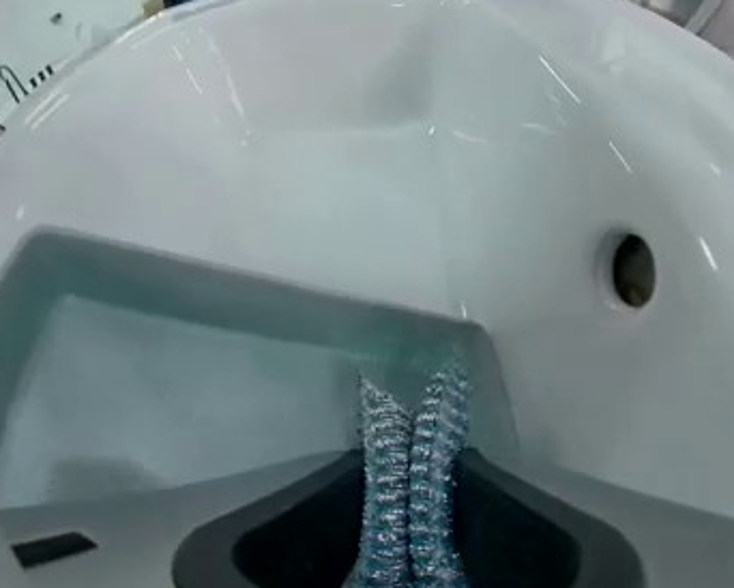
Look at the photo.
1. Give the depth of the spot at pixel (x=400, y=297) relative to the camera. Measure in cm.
About 17.2 cm.
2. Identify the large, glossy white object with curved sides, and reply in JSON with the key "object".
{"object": "basin"}
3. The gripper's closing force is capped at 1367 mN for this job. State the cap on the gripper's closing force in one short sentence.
The closing force is capped at 1367 mN.
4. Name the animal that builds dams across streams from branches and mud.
The beaver
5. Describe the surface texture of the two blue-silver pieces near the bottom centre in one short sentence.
They have a sparkly surface with repeated ridges running across them.
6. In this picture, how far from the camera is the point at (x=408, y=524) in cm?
About 8.2 cm.
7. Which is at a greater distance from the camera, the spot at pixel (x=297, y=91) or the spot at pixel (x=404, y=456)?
The spot at pixel (x=297, y=91).
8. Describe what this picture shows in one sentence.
A wrist or hand-held gripper camera looks down into a glossy white basin, with two shiny ridged blue-silver pieces at the bottom of the view.
